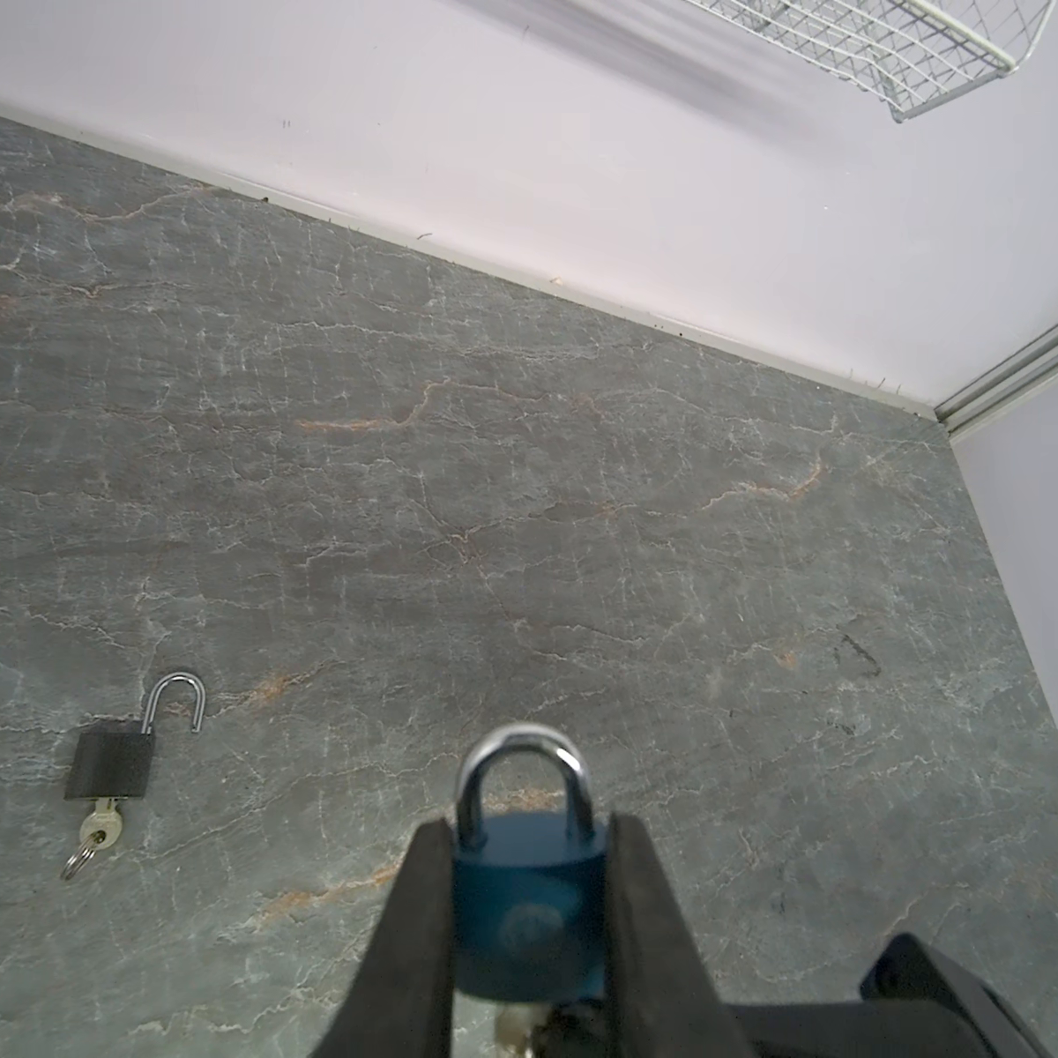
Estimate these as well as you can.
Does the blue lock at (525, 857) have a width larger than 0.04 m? No
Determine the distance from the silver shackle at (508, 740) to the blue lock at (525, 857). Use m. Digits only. 0.015
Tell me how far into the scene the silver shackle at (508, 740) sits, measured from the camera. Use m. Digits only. 0.089
